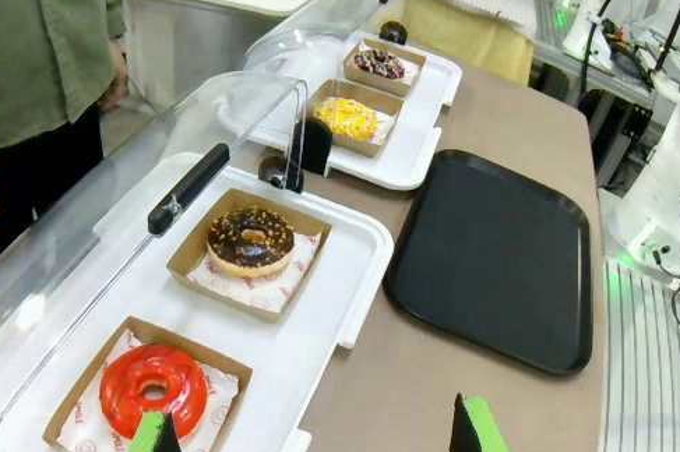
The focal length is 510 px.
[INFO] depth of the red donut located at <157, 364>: 0.41 m
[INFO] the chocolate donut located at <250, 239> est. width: 0.09 m
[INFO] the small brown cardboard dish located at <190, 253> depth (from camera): 0.52 m
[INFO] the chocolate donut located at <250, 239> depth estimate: 0.54 m
